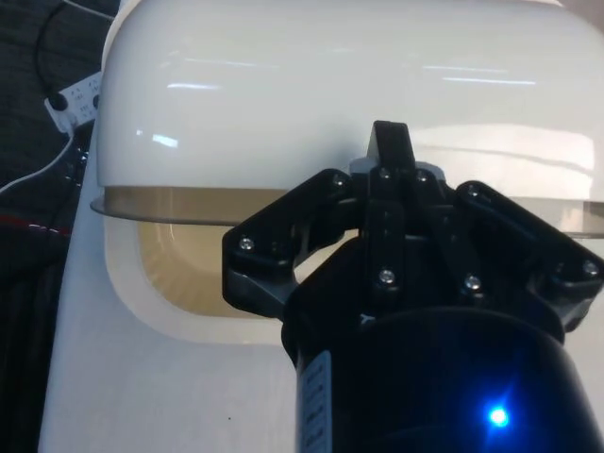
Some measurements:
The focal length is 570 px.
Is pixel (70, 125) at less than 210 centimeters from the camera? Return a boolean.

true

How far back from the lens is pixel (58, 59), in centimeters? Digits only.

133.4

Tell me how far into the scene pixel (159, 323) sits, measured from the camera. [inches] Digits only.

16.6

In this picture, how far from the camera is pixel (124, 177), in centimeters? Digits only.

29.4

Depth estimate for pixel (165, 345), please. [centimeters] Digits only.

57.1

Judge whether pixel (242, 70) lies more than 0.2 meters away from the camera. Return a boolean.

true

